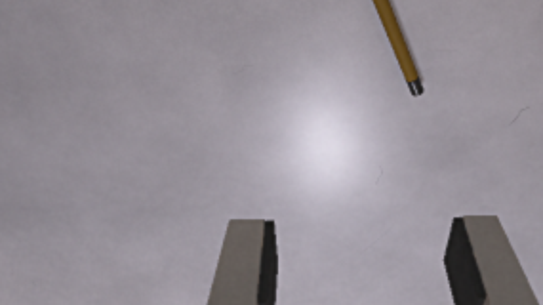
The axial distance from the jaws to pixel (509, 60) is 15.1 centimeters.
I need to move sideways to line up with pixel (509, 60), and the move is 9.4 centimeters right.
